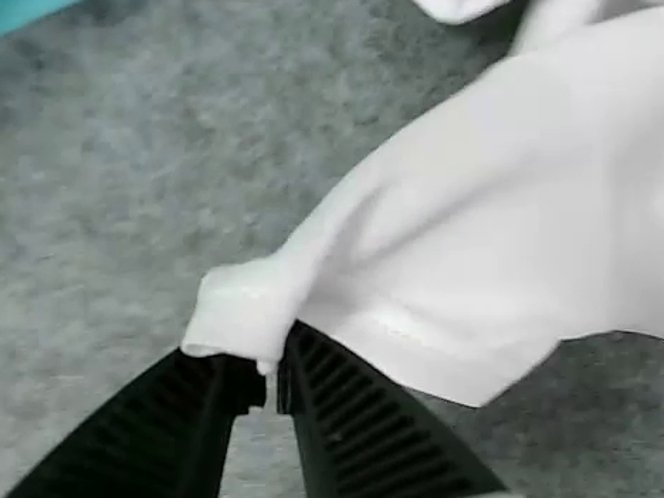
[request] Tell me the distance from the viewpoint to pixel (x=141, y=224). Give it in mm.
[reply] 216 mm.
[request] distance pixel (x=288, y=136) and pixel (x=81, y=257)
Give it in mm.
[reply] 83 mm.
[request] Compute the depth of pixel (x=288, y=136) in camera coordinates. Give it in mm.
[reply] 209 mm.
[request] What is the distance between pixel (x=558, y=393) and pixel (x=26, y=104), measured point to point (mm)?
[reply] 210 mm.
